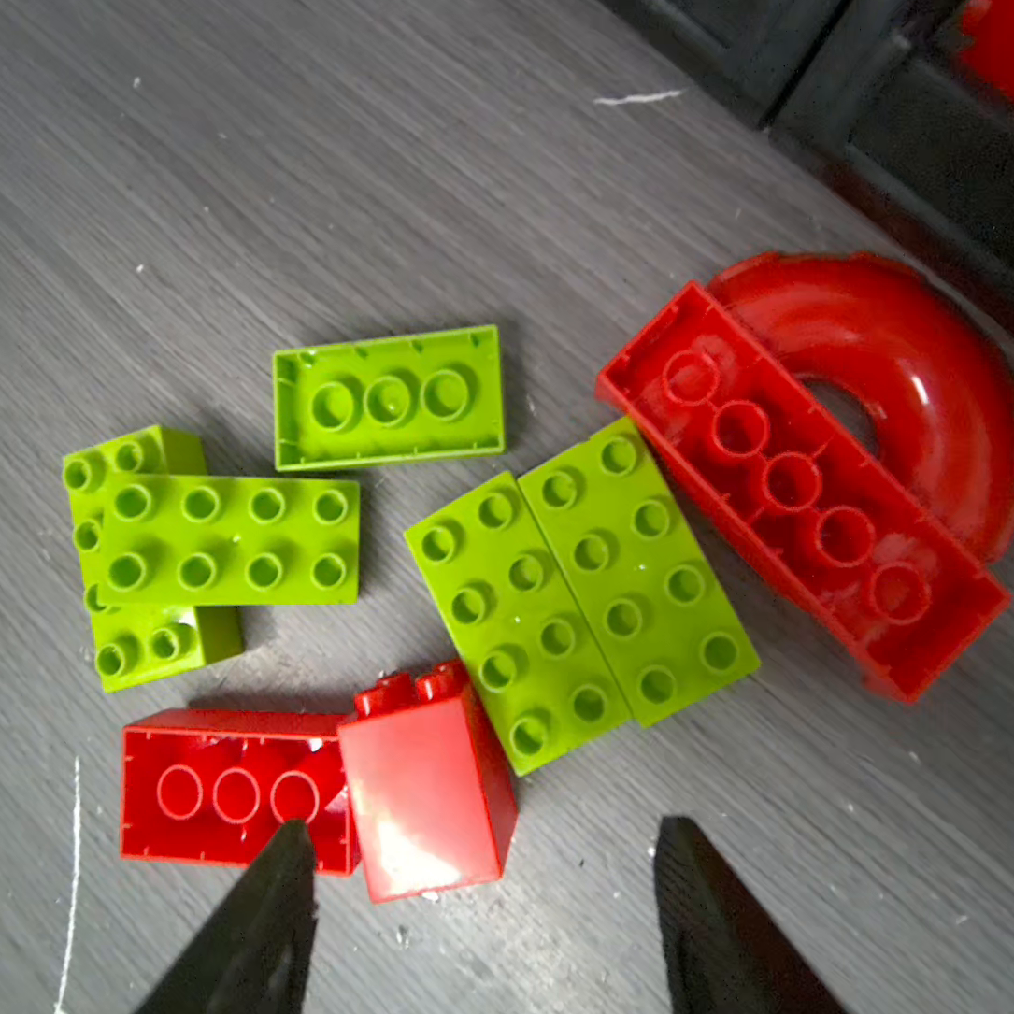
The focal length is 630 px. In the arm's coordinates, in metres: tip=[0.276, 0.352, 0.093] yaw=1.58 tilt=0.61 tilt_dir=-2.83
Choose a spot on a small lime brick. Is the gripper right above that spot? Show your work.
Small lime brick: pixel (382, 401)
Where the gripper would land: (530, 743)
Gap right in the image: about -0.042 m
Gap up in the image: about 0.082 m
Image right, in the arm's axes = (cos(yaw), sin(yaw)) = (cos(1.58), sin(1.58)) = (-0.009, 1.000)
Image up, in the arm's axes = (-sin(yaw), cos(yaw)) = (-1.000, -0.009)
Move = gap right * image right + gap up * image up = -0.042 * (-0.009, 1.000) + 0.082 * (-1.000, -0.009) = (-0.082, -0.043) m
Goal = tip + move = (0.276, 0.352) + (-0.082, -0.043) = (0.194, 0.309) m
Length of the move = sqrt((-0.082)^2 + (-0.043)^2) = 0.093 m
Lined up (within 0.02 m)? 0.093 >= 0.02, so no
